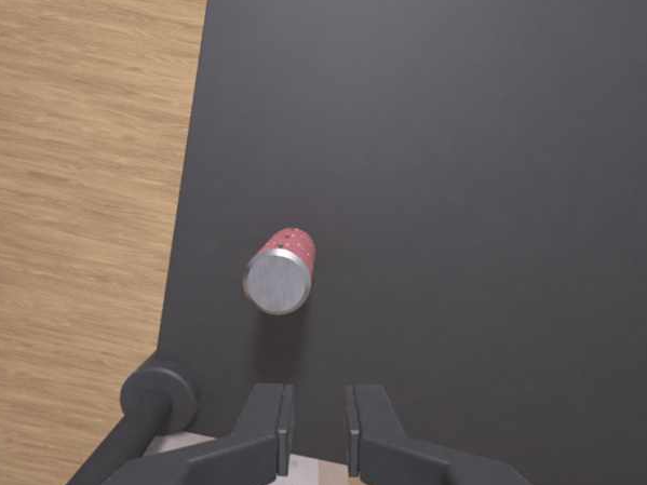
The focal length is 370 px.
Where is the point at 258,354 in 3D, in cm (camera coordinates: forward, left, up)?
(43.4, 7.7, -13.4)

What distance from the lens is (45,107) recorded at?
1101mm

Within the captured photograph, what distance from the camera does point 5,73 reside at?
108.6 cm

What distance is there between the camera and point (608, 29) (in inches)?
14.72

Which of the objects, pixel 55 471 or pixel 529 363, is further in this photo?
pixel 55 471

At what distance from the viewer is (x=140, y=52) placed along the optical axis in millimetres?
1074

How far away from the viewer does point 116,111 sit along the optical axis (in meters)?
1.102

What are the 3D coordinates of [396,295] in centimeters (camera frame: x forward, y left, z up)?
(42.1, -8.4, -6.1)

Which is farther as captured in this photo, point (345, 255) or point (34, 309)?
point (34, 309)

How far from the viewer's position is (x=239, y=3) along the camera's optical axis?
1.219 feet

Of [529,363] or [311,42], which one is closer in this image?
[311,42]

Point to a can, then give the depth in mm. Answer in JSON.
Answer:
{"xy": [281, 272], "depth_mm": 279}

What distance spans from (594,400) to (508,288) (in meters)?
0.179

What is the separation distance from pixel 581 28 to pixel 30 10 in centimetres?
137.6

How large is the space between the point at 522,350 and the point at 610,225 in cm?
16.8

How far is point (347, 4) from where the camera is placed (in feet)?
1.218

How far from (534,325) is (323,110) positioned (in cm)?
33.9

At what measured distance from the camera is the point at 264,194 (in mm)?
403
